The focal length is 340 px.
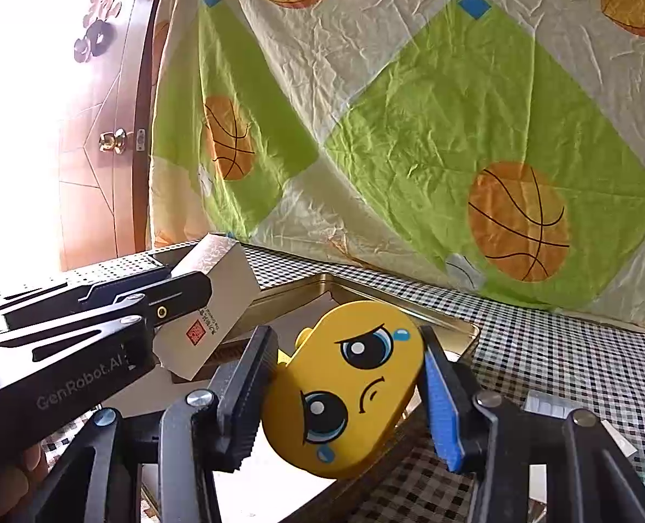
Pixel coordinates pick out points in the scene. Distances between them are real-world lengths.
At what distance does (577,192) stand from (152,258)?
2.175 ft

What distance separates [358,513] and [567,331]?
38.2 cm

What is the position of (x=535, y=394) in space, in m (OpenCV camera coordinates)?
(0.176, 0.114, 0.224)

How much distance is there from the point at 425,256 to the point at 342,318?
1.351ft

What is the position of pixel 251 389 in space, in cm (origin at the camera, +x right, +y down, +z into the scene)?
(-2.0, 3.6, 8.7)

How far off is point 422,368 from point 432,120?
0.405m

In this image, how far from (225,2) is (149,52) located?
237 mm

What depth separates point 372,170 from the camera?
1.587ft

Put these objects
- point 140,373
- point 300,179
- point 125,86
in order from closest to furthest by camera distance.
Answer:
point 140,373 < point 300,179 < point 125,86

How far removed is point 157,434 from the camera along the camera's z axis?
0.067 metres

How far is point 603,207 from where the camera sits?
32.6cm

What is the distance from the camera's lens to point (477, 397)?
0.075m

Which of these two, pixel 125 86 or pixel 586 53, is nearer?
pixel 586 53

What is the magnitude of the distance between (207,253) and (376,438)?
0.141m

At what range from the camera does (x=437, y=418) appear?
0.082 metres

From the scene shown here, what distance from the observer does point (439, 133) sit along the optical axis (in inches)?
16.34

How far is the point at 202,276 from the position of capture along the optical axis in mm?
162

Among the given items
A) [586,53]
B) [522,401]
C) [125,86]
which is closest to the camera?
[522,401]

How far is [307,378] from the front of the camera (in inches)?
3.92

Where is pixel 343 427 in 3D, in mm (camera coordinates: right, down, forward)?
(6, 48, 89)

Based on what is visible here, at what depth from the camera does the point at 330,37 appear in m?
0.446

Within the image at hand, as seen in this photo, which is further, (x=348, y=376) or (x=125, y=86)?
(x=125, y=86)

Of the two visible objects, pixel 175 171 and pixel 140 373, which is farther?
pixel 175 171
